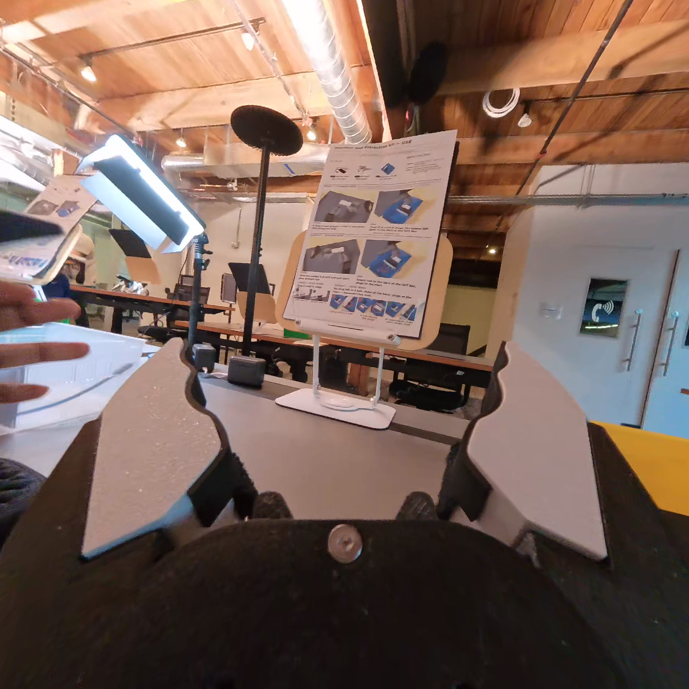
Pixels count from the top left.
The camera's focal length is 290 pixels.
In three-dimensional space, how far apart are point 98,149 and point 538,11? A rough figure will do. Around 3.3 m.
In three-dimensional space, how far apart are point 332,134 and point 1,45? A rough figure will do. Around 3.3 m.
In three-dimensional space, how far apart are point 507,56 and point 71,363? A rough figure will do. Around 3.7 m.
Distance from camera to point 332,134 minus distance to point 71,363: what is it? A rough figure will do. Around 3.3 m.
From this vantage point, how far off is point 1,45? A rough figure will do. Around 2.8 m.
